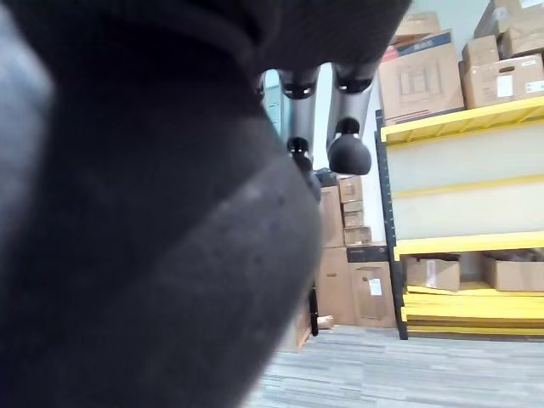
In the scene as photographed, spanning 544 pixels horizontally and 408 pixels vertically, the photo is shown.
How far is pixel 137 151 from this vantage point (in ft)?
0.179

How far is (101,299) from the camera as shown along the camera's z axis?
0.050 m

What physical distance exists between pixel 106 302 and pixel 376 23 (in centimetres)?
8.5

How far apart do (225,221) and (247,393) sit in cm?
4.8

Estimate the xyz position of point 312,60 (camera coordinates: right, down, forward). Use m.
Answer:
(0.015, -0.042, 0.073)

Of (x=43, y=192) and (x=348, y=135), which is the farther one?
(x=348, y=135)

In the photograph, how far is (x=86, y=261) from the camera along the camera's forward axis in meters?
0.059

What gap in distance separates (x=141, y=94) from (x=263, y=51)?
3.0cm

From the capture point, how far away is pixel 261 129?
0.065 m

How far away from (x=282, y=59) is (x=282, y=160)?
0.088 feet

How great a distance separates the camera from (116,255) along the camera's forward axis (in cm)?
6.1

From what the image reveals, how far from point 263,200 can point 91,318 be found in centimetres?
4.2

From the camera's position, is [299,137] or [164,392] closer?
[164,392]

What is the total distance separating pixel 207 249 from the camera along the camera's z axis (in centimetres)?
6.0

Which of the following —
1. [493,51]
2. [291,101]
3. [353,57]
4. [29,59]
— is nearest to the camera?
[29,59]

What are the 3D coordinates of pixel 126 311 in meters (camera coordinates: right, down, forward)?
(-0.025, 0.018, 0.050)

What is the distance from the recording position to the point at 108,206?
60mm

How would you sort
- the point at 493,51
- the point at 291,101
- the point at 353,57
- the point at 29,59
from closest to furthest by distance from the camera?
the point at 29,59 → the point at 353,57 → the point at 291,101 → the point at 493,51

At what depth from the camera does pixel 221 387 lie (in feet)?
0.207

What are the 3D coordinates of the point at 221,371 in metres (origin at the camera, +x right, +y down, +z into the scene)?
(-0.009, 0.037, 0.063)

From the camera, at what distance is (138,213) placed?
0.061 metres

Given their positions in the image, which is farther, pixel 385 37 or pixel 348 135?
pixel 348 135

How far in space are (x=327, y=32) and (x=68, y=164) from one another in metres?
0.067
